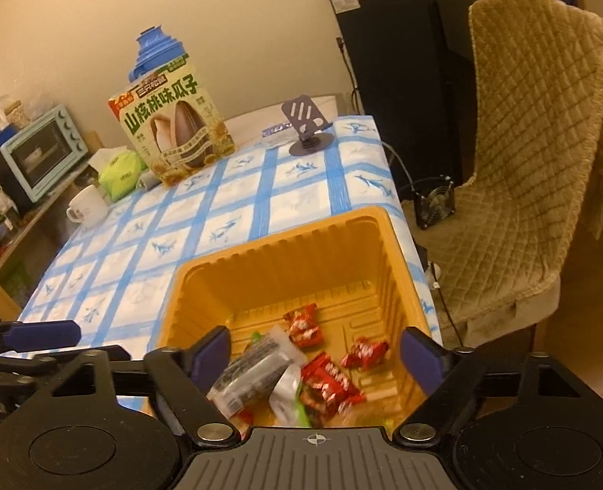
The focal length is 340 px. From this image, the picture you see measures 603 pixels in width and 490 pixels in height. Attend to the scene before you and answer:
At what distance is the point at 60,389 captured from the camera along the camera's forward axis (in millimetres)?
64

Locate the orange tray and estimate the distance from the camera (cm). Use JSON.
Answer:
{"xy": [271, 263], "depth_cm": 33.6}

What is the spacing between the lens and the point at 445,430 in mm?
55

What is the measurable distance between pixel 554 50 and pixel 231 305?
0.650m

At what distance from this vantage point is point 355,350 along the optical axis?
26.4cm

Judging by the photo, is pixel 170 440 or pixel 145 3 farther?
pixel 145 3

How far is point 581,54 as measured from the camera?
34.4 cm

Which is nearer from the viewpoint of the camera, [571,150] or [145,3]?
[571,150]

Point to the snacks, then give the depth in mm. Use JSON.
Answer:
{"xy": [312, 374], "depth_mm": 252}

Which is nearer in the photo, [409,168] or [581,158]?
[581,158]

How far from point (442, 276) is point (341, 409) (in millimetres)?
563

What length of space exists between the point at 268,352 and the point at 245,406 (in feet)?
0.161

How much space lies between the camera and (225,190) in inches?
24.23

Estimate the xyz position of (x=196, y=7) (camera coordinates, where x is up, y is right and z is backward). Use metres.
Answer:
(0.916, -0.414, -1.062)

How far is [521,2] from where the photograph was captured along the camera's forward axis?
439mm

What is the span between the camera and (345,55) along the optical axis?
0.949 meters

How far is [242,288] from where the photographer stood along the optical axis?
1.148 ft

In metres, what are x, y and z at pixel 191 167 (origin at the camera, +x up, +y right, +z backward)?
(0.173, -0.247, -0.738)

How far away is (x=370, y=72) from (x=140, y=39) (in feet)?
2.131
